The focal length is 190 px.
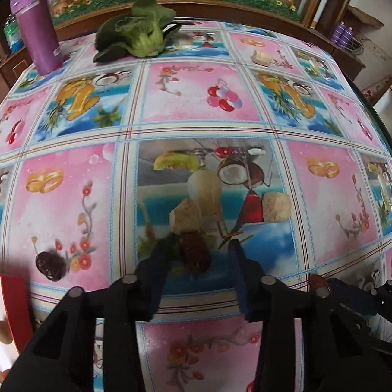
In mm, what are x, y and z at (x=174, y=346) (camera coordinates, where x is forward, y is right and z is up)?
(99, -16, -107)

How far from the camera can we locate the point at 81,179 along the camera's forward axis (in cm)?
13.9

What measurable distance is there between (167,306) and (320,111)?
306mm

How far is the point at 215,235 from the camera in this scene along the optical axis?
13.3cm

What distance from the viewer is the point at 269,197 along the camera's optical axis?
0.134 m

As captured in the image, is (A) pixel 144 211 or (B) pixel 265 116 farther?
(B) pixel 265 116

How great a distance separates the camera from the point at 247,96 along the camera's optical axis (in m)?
0.194

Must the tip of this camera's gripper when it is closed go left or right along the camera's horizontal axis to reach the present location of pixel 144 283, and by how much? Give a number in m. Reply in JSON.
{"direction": "left", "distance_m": 0.025}

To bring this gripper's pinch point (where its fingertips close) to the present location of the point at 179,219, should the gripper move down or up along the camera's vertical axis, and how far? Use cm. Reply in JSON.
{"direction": "up", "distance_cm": 1.9}

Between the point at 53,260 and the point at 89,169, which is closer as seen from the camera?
the point at 53,260

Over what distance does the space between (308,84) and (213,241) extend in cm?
31.0

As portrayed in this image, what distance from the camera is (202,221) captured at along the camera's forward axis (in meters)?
0.136

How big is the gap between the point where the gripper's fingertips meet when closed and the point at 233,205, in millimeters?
42

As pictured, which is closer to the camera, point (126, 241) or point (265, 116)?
point (126, 241)

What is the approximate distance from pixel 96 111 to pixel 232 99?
0.154 meters

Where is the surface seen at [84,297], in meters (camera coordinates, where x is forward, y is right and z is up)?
(0.063, -0.050, -0.045)

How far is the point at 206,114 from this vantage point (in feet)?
0.577

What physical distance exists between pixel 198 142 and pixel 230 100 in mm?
75

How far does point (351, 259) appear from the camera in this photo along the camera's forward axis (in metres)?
0.132

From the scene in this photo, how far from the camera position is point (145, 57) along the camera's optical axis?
0.712ft

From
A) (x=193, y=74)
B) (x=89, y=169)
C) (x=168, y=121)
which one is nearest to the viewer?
(x=89, y=169)

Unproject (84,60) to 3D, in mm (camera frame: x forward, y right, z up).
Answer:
(220, -201, 246)

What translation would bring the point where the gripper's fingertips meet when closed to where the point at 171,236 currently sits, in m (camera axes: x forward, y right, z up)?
(0.000, -0.019, 0.008)

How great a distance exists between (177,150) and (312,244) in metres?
0.145

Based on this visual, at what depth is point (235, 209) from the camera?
141mm

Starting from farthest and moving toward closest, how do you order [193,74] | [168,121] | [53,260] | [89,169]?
[193,74], [168,121], [89,169], [53,260]

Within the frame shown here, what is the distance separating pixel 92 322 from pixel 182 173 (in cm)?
12.2
